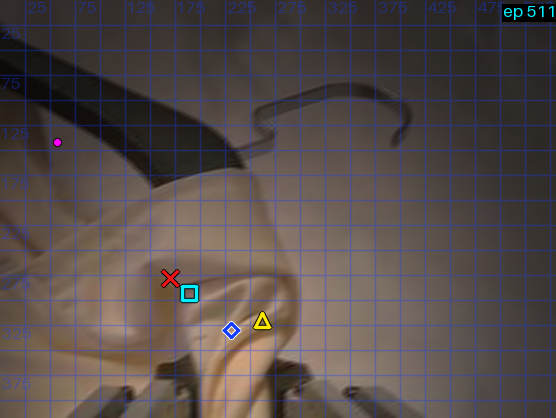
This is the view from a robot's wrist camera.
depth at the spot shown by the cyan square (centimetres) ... 20.9
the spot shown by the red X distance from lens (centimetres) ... 21.3
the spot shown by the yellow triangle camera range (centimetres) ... 20.2
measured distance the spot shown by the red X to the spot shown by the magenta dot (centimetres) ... 20.8
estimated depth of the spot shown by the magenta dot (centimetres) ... 38.0
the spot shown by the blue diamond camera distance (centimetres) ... 20.0
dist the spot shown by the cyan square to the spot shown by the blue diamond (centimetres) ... 2.1
